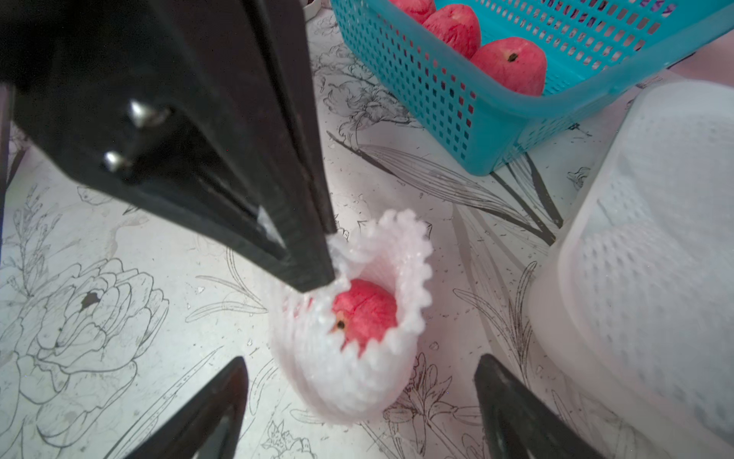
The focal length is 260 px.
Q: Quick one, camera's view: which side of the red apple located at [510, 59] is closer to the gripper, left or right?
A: left
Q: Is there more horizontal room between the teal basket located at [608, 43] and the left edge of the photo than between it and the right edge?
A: yes
